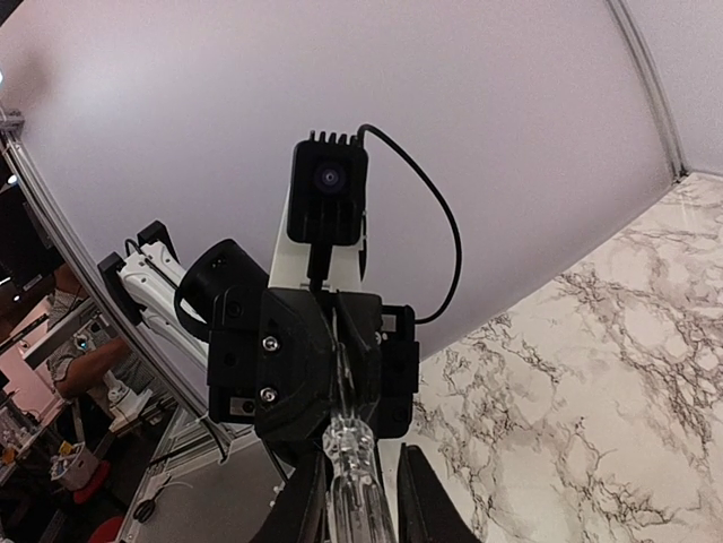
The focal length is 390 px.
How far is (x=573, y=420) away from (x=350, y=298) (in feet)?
1.017

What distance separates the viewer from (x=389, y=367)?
0.183 meters

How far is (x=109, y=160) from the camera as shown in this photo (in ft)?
1.701

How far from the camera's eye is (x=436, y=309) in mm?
626

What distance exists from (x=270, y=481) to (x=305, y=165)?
0.499 meters

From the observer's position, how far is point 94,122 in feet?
1.632

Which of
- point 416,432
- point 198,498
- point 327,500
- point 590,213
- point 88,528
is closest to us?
point 327,500

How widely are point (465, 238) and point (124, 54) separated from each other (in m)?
0.616

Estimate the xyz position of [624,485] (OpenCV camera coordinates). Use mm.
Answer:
(227, 181, 236)

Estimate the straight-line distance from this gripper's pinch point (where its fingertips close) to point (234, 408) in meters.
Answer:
0.102

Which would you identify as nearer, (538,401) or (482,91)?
(538,401)

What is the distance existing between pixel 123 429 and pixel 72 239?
0.797m

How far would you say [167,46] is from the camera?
0.475 m

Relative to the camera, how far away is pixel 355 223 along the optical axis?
0.186 m

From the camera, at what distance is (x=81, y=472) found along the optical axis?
5.092ft

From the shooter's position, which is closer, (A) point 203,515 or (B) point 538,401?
(B) point 538,401

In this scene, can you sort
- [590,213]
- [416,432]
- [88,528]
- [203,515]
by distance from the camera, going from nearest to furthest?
[416,432] → [203,515] → [590,213] → [88,528]

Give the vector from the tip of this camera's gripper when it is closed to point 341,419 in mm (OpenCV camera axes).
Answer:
(-5, -11, 4)

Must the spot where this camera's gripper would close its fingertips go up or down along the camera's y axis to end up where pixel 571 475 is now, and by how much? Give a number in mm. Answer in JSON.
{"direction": "down", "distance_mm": 135}

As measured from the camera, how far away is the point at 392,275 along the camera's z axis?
1.979 ft

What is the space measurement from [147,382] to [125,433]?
209 mm

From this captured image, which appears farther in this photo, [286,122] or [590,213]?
[590,213]

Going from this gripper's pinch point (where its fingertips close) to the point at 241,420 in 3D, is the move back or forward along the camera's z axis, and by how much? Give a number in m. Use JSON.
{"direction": "forward", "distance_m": 0.081}

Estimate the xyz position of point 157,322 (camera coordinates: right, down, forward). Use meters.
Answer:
(-0.235, 0.065, 0.426)

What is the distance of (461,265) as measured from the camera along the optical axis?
608mm

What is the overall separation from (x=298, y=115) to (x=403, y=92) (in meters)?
0.156

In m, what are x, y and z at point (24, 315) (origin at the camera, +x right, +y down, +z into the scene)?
(-3.079, 0.432, 2.728)
